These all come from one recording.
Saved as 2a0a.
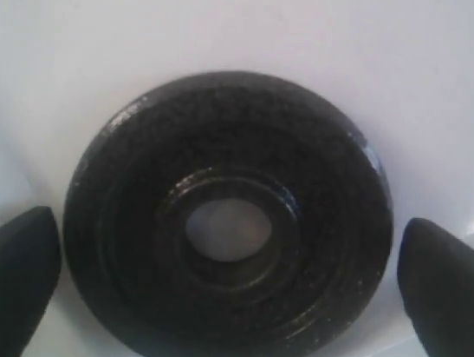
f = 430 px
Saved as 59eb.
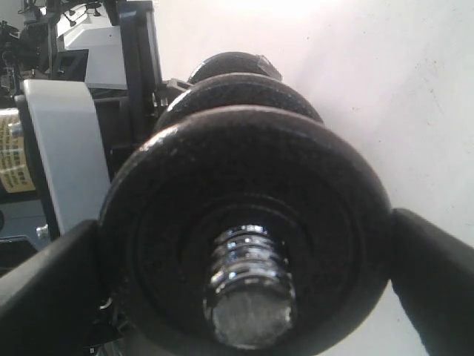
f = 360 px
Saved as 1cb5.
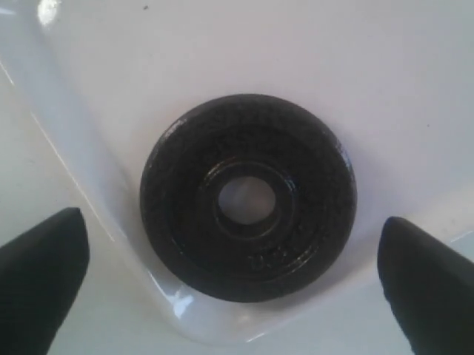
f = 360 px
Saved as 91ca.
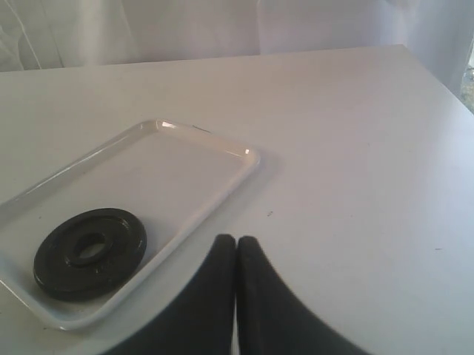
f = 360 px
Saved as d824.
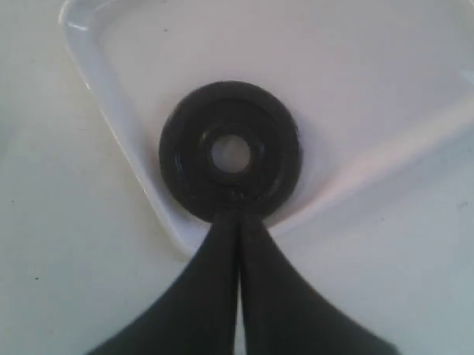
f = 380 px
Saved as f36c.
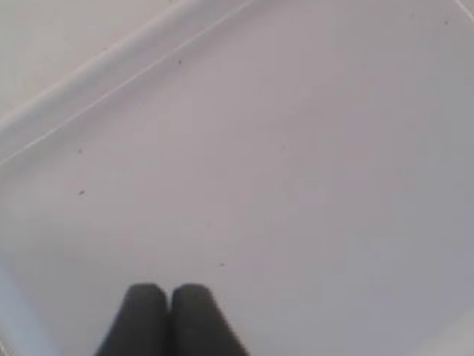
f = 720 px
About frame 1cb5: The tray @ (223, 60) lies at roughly 174 mm from the camera.
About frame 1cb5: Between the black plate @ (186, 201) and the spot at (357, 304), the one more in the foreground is the black plate @ (186, 201).
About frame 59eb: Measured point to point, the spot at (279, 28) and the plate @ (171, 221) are 354 mm apart.
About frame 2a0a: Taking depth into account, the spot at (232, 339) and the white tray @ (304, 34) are 85 mm apart.
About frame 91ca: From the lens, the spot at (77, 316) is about 297 mm away.
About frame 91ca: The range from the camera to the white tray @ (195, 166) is 450 mm.
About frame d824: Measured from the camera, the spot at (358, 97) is 279 mm away.
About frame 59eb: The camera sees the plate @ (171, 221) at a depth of 94 mm.
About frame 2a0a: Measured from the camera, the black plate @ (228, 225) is 123 mm away.
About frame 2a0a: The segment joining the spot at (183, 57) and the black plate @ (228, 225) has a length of 48 mm.
